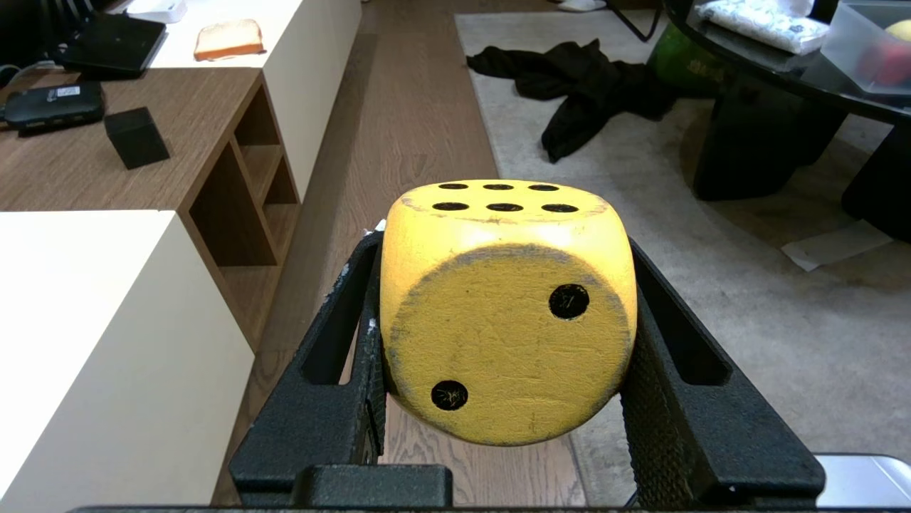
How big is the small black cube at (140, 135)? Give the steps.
Physical size ≈ 4.8 cm
Opposite edges: (114, 147), (156, 128)
Size in the image = √((156 - 114)² + (147 - 128)²) = 46 px
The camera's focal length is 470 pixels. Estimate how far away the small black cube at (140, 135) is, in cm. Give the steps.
Distance = focal length · physical size / size in the image = 470 · 4.8 / 46 = 49.0 cm
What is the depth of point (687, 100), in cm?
147.6
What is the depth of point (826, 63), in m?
0.730
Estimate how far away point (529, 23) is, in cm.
196.9
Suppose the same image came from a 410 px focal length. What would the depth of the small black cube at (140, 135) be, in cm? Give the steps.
Distance = focal length · physical size / size in the image = 410 · 4.8 / 46 = 42.8 cm
